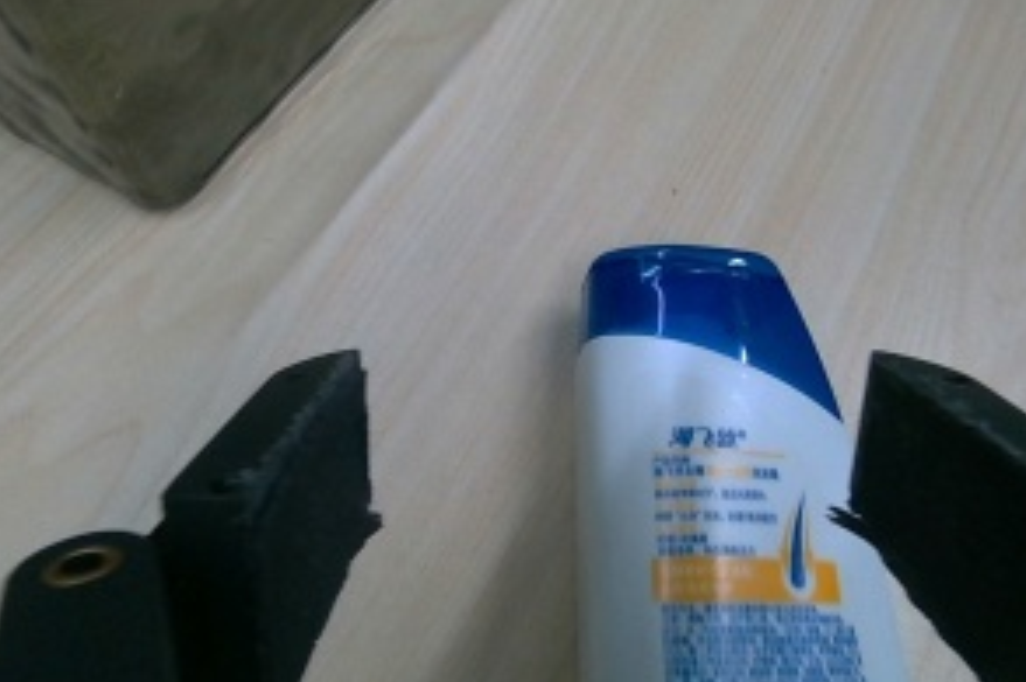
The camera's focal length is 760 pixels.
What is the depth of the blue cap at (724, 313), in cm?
15.5
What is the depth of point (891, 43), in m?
0.233
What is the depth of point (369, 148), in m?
0.201
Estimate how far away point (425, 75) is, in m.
0.212
